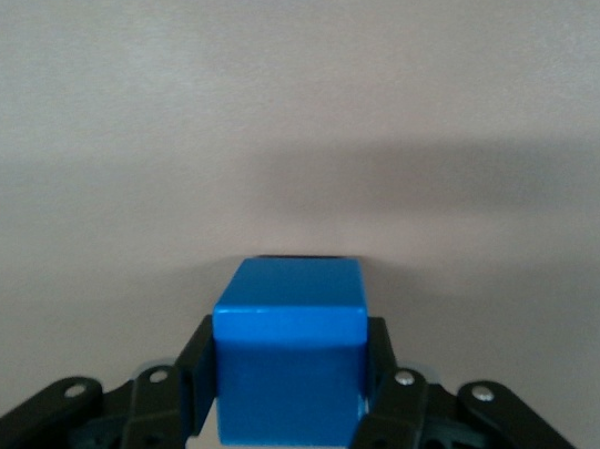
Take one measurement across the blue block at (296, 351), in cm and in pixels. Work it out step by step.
Real size: about 4.8 cm
Edges: (215, 351), (366, 351)
Size in pixels = 366 - 215 = 151 px
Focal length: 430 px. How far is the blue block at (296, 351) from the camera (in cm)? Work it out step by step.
Distance = focal length * real size / size in pixels = 430 * 4.8 / 151 = 13.7 cm
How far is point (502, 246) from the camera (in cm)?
18.2
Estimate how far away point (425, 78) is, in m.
0.171
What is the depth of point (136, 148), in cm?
17.8
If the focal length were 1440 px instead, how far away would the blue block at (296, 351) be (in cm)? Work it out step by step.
Distance = focal length * real size / size in pixels = 1440 * 4.8 / 151 = 45.8 cm
